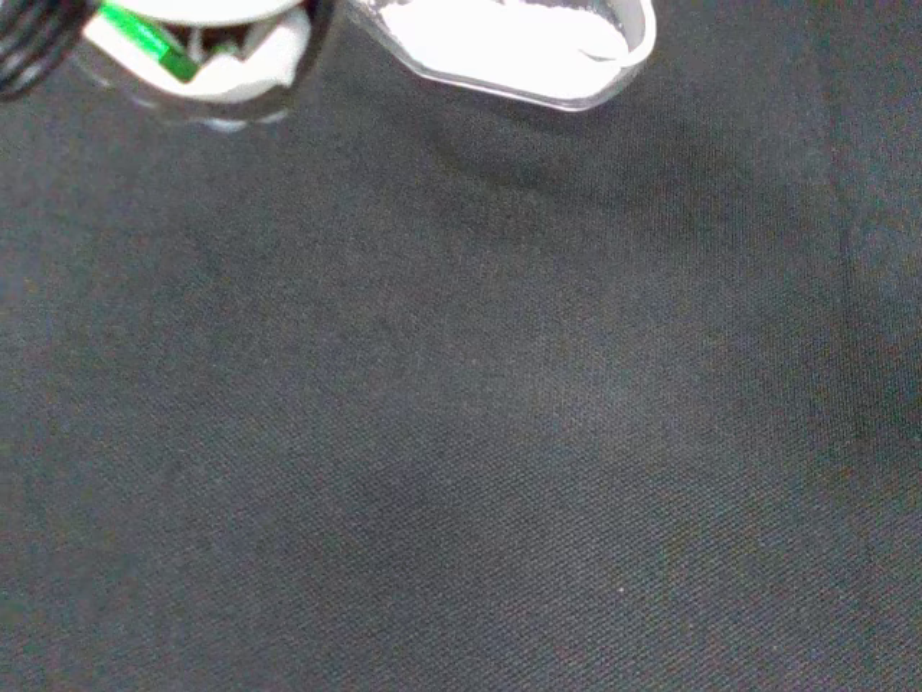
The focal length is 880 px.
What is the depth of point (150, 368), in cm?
15.4
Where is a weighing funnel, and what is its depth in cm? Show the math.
Pixel: (519, 45)
Edge pixels: (394, 56), (649, 56)
Apparent span = 649 − 394 = 255 px
Physical span ≈ 5.4 cm
Depth = focal length × physical span ÷ apparent span = 880 × 5.4 ÷ 255 = 18.6 cm
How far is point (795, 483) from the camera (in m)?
0.159
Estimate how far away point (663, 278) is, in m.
0.175
